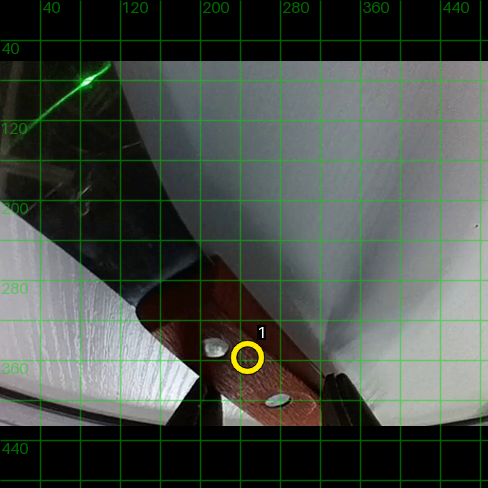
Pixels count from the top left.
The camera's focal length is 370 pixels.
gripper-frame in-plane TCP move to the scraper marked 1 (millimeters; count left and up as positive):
9, 22
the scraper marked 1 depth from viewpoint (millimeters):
78
